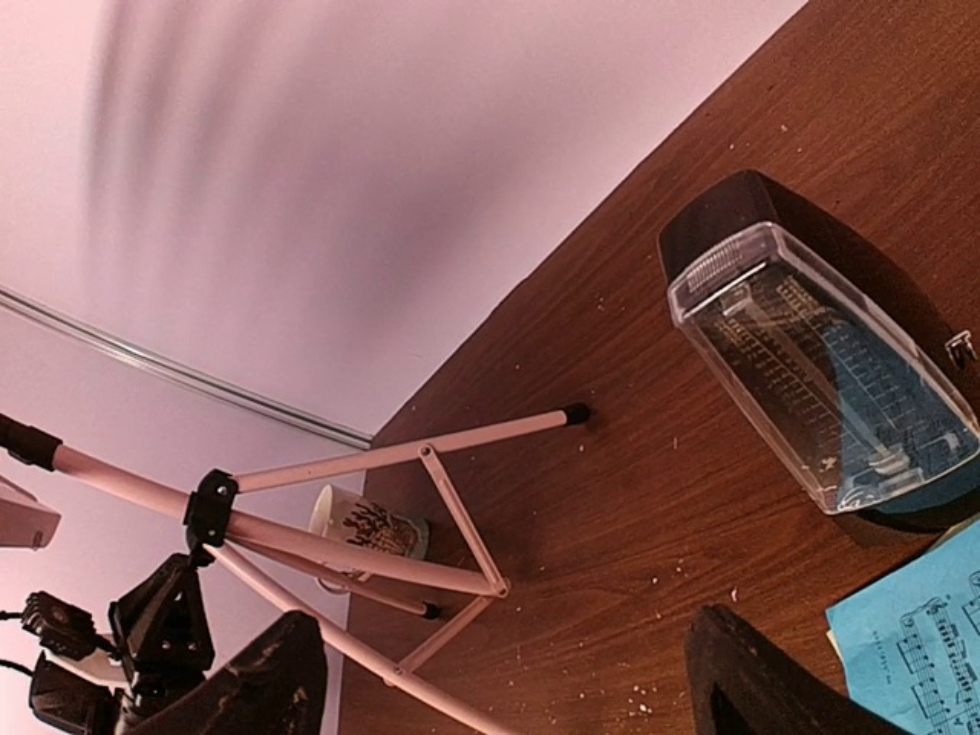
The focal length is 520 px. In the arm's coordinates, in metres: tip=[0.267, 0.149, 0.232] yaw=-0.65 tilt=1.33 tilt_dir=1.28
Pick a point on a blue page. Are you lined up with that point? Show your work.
Blue page: at (907, 634)
Where the gripper would land if it went straight down: (875, 638)
Offset right in the image: about 0.016 m
Offset up in the image: about -0.005 m
Image right, in the arm's axes = (cos(yaw), sin(yaw)) = (cos(-0.65), sin(-0.65)) = (0.796, -0.605)
Image up, in the arm's axes = (-sin(yaw), cos(yaw)) = (0.605, 0.796)
Move = offset right * image right + offset up * image up = 0.016 * (0.796, -0.605) + (-0.005) * (0.605, 0.796) = (0.010, -0.014) m
Target = tip + move = (0.267, 0.149) + (0.010, -0.014) = (0.277, 0.135) m
Distance to move = sqrt(0.010^2 + (-0.014)^2) = 0.017 m
Lined up (within 0.02 m)? 0.017 < 0.02, so yes
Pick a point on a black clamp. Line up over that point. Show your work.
Black clamp: at (209, 506)
Where the gripper would land if it went straight down: (875, 638)
Offset right in the image: about -0.263 m
Offset up in the image: about 0.113 m
Image right, in the arm's axes = (cos(yaw), sin(yaw)) = (cos(-0.65), sin(-0.65)) = (0.796, -0.605)
Image up, in the arm's axes = (-sin(yaw), cos(yaw)) = (0.605, 0.796)
Move = offset right * image right + offset up * image up = -0.263 * (0.796, -0.605) + 0.113 * (0.605, 0.796) = (-0.141, 0.249) m
Target = tip + move = (0.267, 0.149) + (-0.141, 0.249) = (0.126, 0.398) m
Distance to move = sqrt((-0.141)^2 + 0.249^2) = 0.286 m
Lined up before the move (within 0.02 m)? 0.286 >= 0.02, so no
